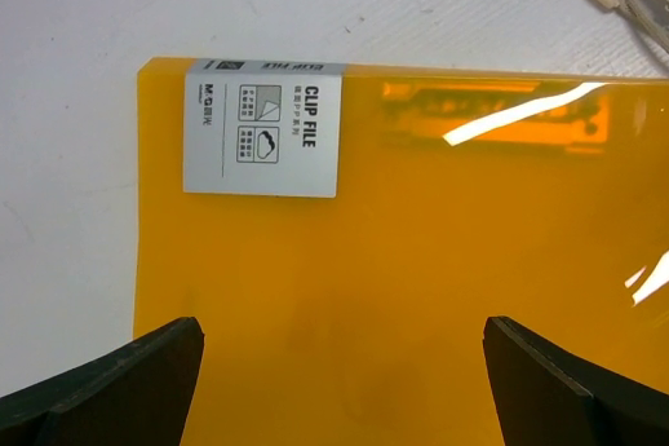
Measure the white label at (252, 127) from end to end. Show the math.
Real span ≈ 6.9 cm
Edges: (184, 125), (338, 131)
Span in pixels = √((338 − 184)² + (131 − 125)²) = 154 px
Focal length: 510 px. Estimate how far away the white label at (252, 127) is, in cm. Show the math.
Distance = focal length × real span / span in pixels = 510 × 6.9 / 154 = 22.9 cm
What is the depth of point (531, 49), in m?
0.221
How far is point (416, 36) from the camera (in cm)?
22.6
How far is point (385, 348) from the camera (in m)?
0.226
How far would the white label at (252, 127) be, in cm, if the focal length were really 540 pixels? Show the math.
Distance = focal length × real span / span in pixels = 540 × 6.9 / 154 = 24.2 cm
